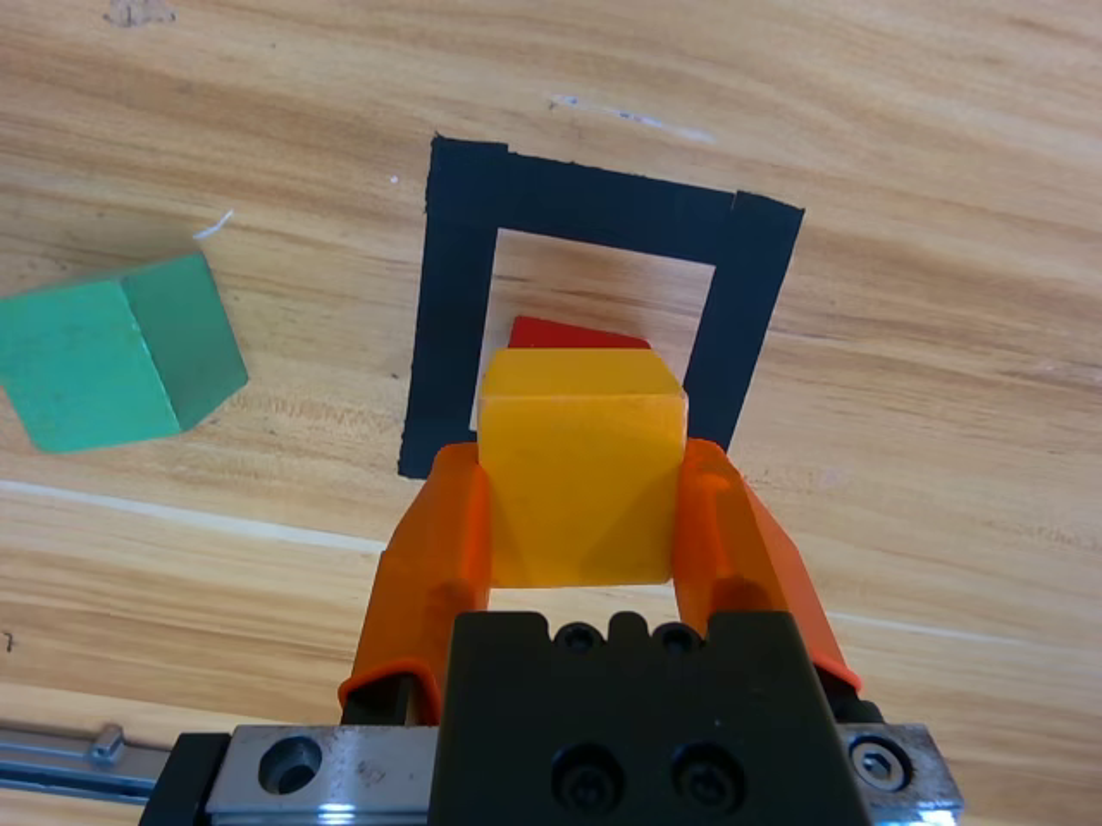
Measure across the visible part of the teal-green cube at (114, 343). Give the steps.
True span ≈ 4.1 cm
Edges: (98, 275), (138, 439)
Span in pixels = sqrt((138 - 98)^2 + (439 - 275)^2) = 169 px
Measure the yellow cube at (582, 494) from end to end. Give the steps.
True span ≈ 5.0 cm
Edges: (582, 350), (582, 584)
Span in pixels = 584 - 350 = 234 px
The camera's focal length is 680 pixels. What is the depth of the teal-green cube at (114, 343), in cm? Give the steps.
Depth = focal length * true span / span in pixels = 680 * 4.1 / 169 = 16.5 cm
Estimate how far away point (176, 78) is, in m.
0.17
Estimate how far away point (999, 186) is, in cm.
18.1
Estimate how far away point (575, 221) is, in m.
0.19
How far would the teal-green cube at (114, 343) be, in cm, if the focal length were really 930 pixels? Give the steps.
Depth = focal length * true span / span in pixels = 930 * 4.1 / 169 = 22.6 cm
